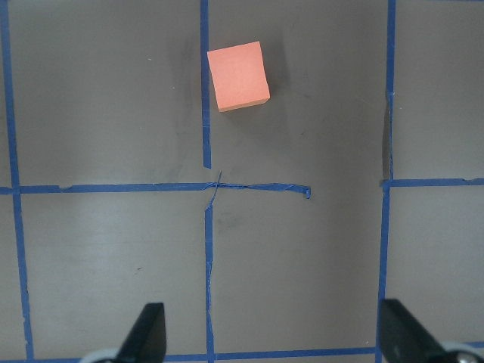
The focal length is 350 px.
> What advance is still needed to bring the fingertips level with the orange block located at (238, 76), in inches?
9.7
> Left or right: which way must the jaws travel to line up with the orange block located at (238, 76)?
left
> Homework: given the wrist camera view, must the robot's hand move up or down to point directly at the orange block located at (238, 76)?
up
